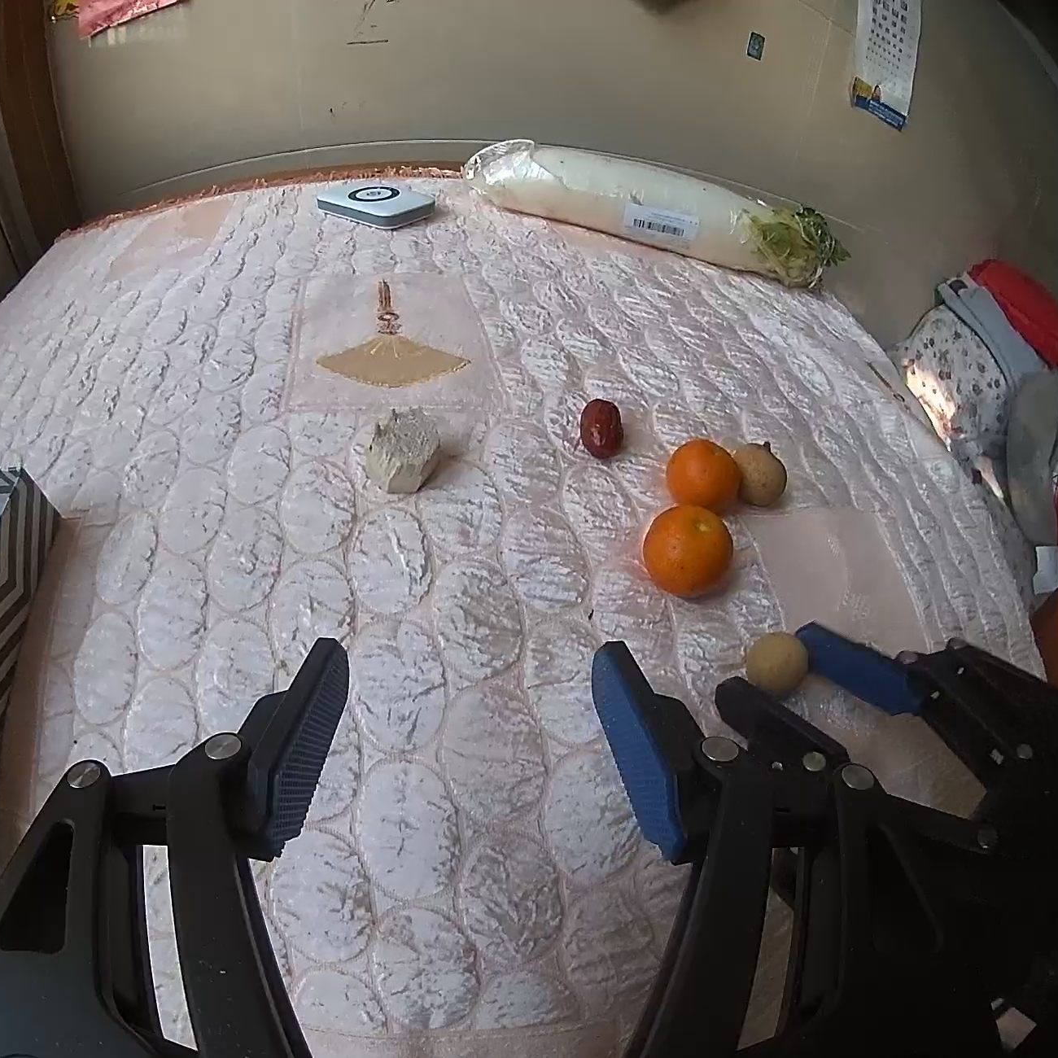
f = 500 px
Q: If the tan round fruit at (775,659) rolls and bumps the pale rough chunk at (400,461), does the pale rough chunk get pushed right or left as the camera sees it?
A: Left.
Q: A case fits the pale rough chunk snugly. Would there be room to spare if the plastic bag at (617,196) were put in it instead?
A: No.
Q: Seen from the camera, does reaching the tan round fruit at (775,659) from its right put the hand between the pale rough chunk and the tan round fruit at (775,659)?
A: No.
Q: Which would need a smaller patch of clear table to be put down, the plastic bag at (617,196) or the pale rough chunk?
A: The pale rough chunk.
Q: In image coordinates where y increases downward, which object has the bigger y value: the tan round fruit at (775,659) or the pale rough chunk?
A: The tan round fruit.
